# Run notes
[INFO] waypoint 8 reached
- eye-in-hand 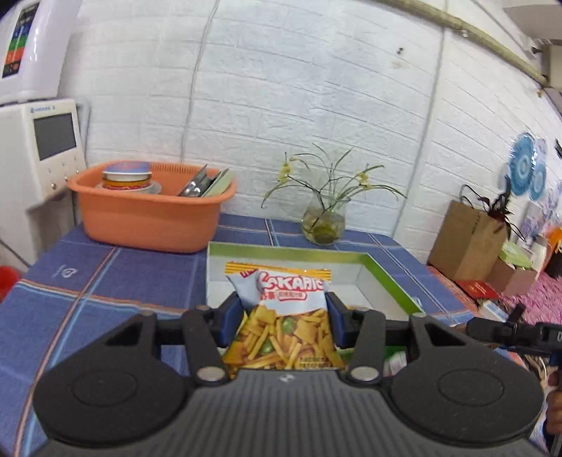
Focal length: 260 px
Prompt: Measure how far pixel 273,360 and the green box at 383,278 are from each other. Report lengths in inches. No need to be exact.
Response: 13

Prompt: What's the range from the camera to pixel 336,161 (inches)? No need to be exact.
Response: 26

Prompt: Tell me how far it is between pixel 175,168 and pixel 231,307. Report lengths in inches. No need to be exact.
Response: 22

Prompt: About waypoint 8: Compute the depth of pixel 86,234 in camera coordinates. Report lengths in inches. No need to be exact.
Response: 16

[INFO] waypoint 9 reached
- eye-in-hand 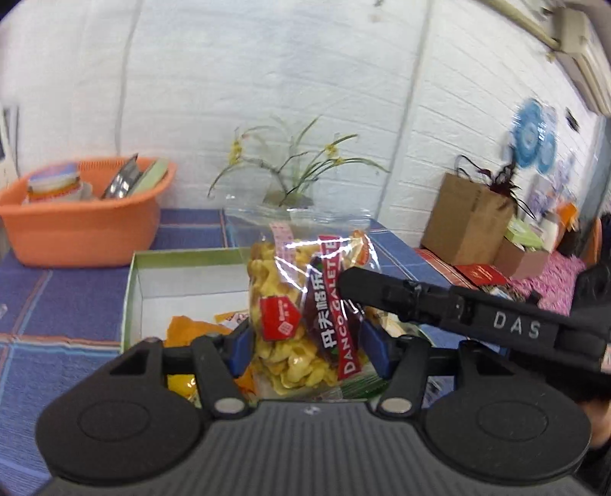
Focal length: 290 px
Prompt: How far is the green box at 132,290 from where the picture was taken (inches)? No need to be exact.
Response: 9

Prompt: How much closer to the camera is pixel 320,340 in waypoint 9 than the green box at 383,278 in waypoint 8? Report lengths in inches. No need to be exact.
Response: 11

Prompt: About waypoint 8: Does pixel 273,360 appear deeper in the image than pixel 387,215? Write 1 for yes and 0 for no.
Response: 0

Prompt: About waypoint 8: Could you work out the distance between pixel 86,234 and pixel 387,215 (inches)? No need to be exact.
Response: 31

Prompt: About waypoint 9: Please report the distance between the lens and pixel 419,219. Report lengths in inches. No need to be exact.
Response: 33

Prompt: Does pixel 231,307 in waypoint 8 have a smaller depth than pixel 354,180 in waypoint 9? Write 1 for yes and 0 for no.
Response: 1

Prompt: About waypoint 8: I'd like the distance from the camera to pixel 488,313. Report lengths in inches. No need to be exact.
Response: 22

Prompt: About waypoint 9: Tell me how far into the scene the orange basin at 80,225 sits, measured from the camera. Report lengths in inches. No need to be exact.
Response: 11

